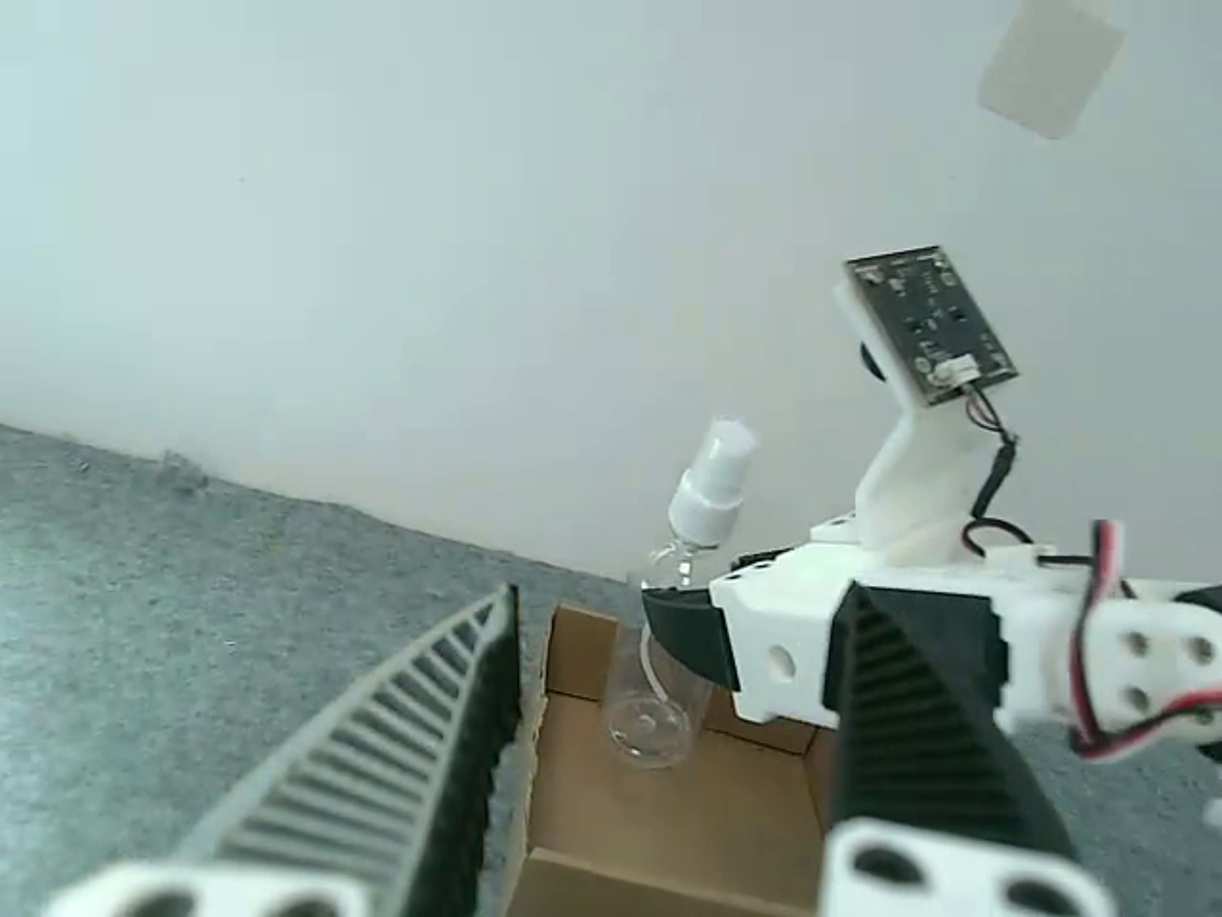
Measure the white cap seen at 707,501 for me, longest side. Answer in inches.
Best guess, 1.8 inches.
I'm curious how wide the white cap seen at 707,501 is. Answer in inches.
Maybe 0.8 inches.
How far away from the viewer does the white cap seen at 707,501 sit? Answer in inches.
Somewhere near 11.4 inches.
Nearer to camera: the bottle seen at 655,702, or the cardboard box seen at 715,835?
The bottle is nearer the lens.
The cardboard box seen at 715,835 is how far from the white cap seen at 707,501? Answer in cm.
It's about 20.1 centimetres.
